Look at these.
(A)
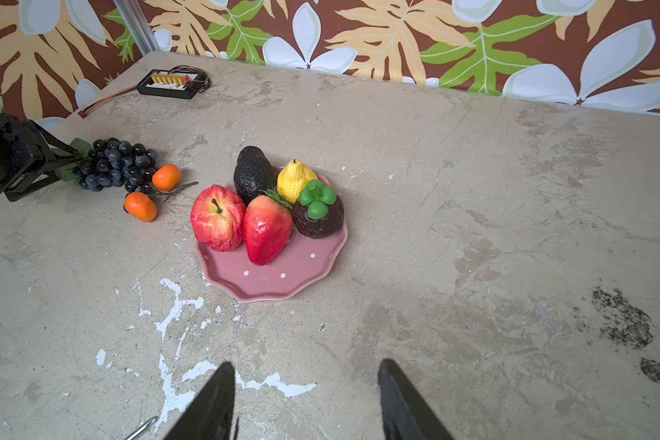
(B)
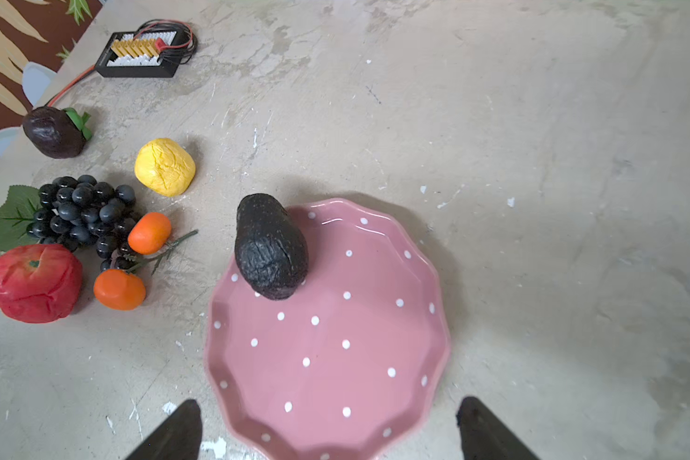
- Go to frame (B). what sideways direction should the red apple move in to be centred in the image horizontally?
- Right
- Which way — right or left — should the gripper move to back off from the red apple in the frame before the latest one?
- Right
